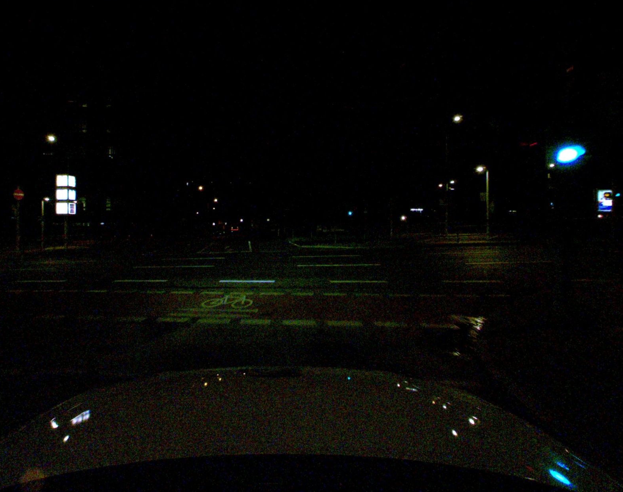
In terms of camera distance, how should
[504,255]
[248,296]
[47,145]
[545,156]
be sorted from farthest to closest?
[47,145]
[504,255]
[248,296]
[545,156]

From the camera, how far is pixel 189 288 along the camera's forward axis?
30.3 feet

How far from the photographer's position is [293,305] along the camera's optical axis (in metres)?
7.41

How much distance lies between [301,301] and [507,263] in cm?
961

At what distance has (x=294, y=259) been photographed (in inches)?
621

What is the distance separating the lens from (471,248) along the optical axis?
19211mm

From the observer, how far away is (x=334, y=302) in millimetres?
7732

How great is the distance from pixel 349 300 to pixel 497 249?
12.8 metres

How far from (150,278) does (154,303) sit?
3.85m

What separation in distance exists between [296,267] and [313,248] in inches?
298

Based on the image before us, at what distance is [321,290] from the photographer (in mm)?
9181

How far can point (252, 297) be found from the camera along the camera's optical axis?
26.4 feet

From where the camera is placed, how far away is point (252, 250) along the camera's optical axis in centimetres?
2105

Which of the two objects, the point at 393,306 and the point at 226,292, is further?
the point at 226,292

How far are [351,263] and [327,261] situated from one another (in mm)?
1244

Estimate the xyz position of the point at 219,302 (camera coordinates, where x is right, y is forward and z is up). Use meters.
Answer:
(-1.83, 7.53, -1.12)

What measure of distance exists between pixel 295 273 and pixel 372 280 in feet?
8.33

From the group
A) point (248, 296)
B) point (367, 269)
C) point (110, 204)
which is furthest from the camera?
point (110, 204)

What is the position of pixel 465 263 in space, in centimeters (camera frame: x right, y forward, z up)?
(535, 1446, -57)

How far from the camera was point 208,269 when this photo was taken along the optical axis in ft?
42.1

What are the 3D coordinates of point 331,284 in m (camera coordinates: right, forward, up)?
(0.46, 10.05, -0.95)

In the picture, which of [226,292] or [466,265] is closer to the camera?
[226,292]
